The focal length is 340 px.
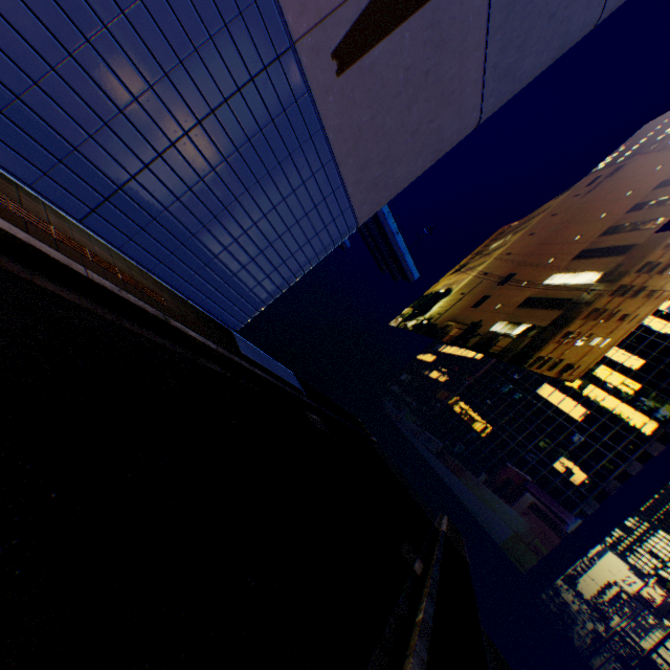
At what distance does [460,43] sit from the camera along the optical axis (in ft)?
24.0

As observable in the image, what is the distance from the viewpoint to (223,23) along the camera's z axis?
477 centimetres

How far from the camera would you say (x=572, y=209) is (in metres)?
39.0

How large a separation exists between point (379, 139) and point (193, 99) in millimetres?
4239

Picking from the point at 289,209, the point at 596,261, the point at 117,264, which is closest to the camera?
the point at 117,264

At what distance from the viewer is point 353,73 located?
20.9 feet

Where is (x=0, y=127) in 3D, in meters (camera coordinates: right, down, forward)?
(-4.18, -2.60, 4.19)

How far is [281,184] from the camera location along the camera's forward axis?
277 inches

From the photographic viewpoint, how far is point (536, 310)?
27031 mm

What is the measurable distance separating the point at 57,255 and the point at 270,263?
15.4 feet

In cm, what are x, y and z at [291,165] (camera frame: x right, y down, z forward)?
(-89, -347, 688)

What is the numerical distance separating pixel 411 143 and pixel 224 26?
5082 millimetres

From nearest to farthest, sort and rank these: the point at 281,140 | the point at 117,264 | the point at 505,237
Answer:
the point at 117,264 → the point at 281,140 → the point at 505,237

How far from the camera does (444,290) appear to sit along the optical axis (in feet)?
155

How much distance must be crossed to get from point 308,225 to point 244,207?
179cm

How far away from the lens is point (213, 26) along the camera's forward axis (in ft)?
15.5

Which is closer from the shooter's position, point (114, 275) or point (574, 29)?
point (114, 275)

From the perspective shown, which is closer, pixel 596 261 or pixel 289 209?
pixel 289 209

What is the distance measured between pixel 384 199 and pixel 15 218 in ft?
25.4

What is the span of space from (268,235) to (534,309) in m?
26.5

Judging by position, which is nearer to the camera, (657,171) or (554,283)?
(554,283)

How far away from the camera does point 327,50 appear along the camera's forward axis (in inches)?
230

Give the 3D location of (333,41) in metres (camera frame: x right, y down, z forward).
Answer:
(-0.03, -5.08, 5.79)
